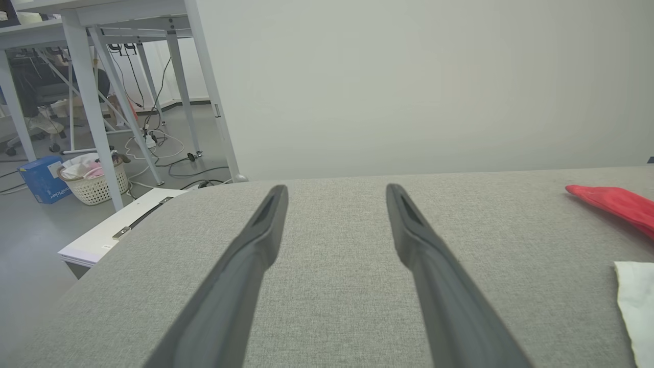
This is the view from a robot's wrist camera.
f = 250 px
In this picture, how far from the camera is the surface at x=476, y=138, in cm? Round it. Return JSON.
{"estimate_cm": 61}

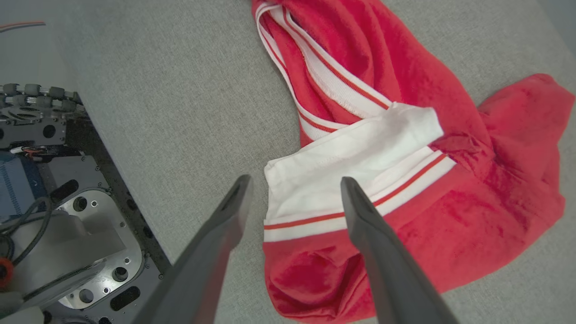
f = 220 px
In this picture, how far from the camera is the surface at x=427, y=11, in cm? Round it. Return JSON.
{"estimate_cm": 20}

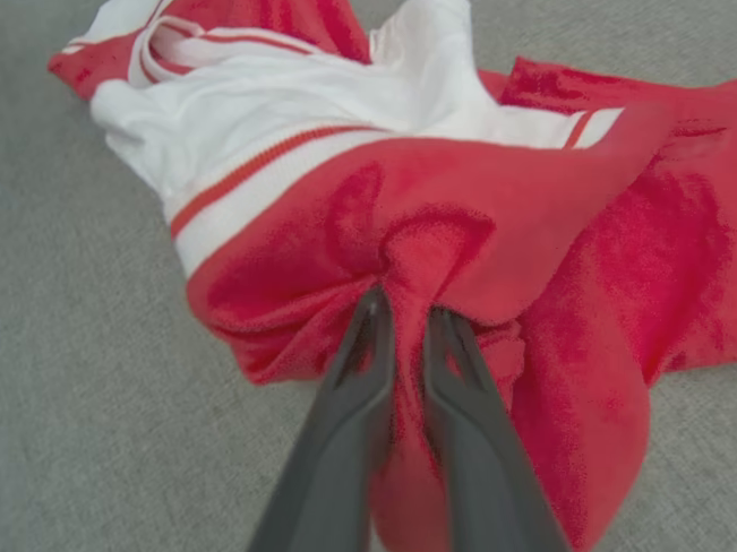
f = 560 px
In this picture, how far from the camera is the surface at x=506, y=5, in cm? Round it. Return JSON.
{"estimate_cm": 24}

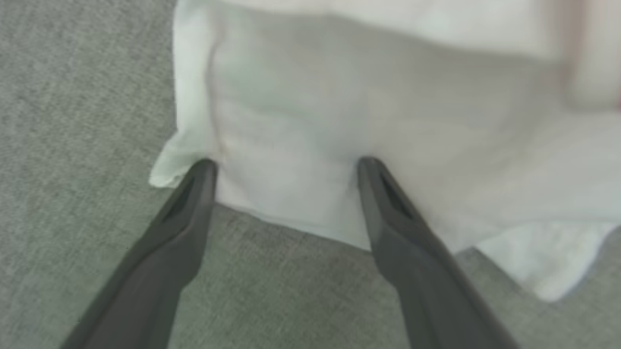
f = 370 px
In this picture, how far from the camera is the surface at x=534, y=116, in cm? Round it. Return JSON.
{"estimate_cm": 10}

